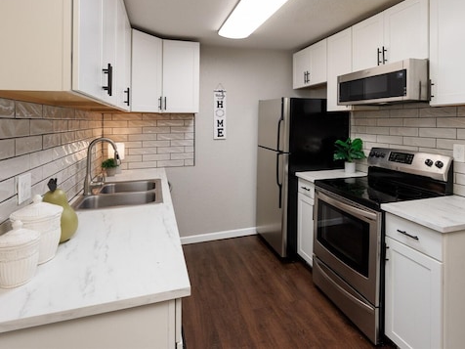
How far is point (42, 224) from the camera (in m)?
1.097
